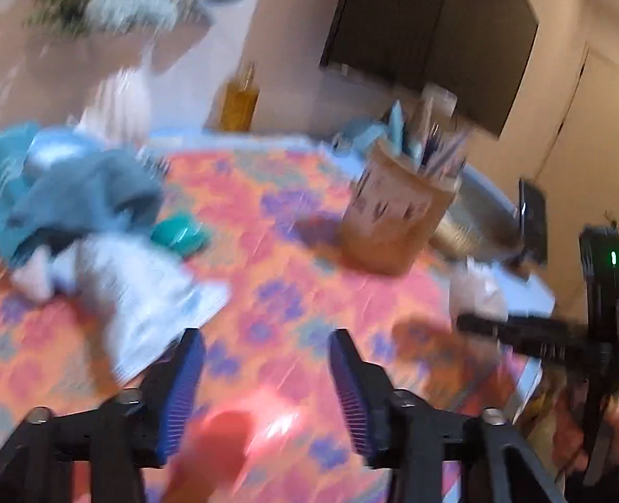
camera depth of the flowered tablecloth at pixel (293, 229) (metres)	0.344
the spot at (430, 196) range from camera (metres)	0.272
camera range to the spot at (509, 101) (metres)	0.925
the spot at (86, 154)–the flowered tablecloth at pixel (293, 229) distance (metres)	0.222
